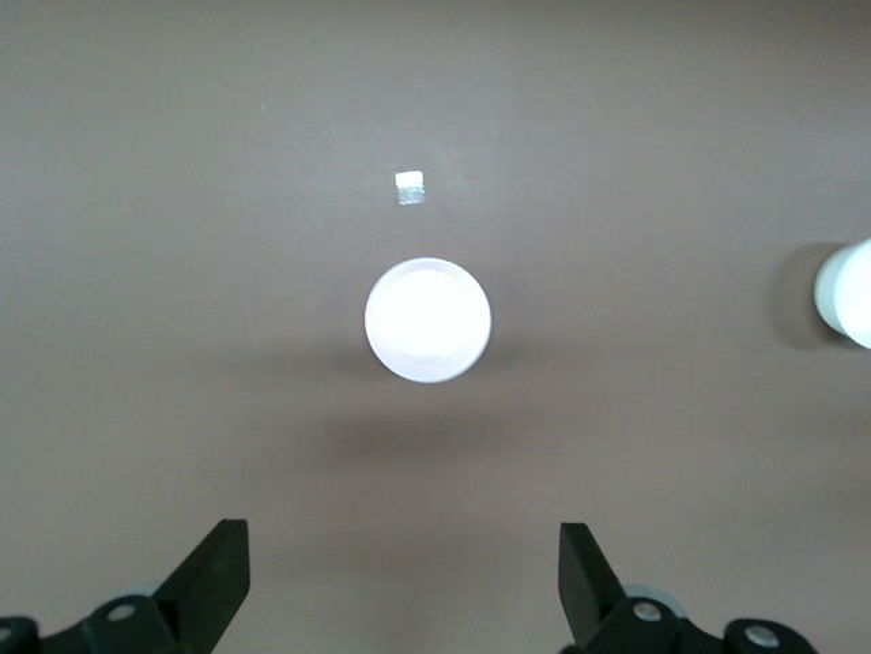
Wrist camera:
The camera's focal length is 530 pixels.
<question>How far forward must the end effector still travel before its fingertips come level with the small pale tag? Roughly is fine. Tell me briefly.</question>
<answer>About 380 mm along the axis.</answer>
